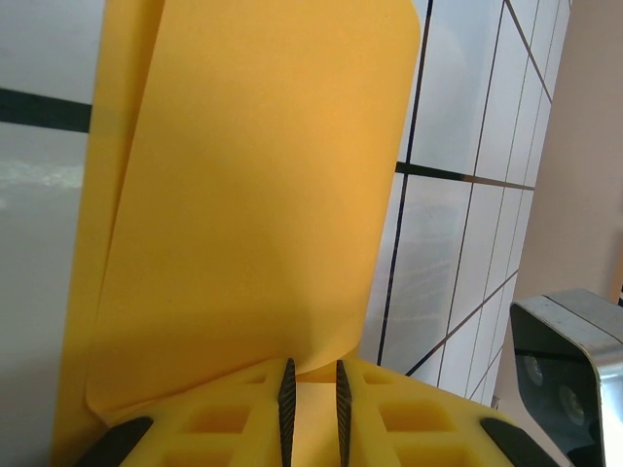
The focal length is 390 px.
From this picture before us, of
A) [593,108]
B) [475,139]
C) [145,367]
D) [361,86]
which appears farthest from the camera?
[593,108]

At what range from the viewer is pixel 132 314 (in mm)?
65

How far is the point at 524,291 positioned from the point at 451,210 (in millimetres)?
411

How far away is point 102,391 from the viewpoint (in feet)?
0.207

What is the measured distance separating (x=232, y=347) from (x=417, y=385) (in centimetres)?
3.9

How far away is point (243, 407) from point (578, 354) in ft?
0.278

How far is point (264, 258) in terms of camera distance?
8.6cm

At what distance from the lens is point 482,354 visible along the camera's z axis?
0.369 metres

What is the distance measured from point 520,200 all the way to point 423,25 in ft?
1.005

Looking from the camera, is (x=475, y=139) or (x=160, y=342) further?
(x=475, y=139)

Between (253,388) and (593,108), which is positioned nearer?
(253,388)

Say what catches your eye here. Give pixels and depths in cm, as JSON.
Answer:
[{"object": "paper", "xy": [253, 194], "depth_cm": 8.0}]

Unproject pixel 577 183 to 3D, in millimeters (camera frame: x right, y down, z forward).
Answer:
(340, -67, 484)

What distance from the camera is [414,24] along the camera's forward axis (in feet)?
0.403

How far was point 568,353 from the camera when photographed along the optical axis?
0.329 feet

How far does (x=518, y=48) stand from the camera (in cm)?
25.8

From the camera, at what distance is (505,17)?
0.717 feet

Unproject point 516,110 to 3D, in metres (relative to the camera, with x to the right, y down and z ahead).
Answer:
(0.157, -0.095, 0.289)
